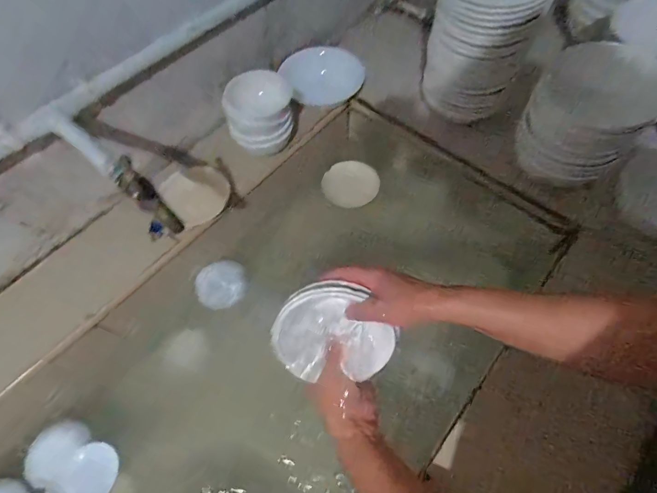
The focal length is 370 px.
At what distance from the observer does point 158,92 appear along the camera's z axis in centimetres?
59.5

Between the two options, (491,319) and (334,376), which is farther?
(334,376)

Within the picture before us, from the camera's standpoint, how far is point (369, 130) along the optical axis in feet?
2.31

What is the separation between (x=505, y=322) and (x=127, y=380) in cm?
56.3

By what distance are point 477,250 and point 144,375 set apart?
0.61 m

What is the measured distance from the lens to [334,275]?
0.45m

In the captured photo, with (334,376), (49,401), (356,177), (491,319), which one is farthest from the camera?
(356,177)

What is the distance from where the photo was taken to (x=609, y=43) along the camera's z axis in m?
0.49

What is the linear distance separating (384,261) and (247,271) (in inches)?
10.22

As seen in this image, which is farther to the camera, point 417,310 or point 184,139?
point 184,139

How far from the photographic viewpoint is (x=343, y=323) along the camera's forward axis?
1.606 feet

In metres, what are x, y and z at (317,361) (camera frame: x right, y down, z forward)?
(-0.014, 0.151, 0.485)

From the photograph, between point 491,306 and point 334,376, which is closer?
point 491,306

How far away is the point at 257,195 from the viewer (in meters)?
0.65

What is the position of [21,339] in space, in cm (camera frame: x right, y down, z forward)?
(-45.7, 13.9, 56.8)

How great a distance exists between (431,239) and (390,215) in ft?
0.30

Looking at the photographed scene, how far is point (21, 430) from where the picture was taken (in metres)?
0.53

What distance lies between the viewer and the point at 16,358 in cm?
56.0

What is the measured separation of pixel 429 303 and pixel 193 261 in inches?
16.34

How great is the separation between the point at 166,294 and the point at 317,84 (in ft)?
1.60

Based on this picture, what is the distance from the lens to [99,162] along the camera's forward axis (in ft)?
1.33

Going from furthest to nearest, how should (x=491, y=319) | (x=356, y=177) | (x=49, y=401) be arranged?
(x=356, y=177)
(x=49, y=401)
(x=491, y=319)

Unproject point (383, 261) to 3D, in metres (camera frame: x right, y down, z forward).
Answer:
(0.110, 0.030, 0.720)
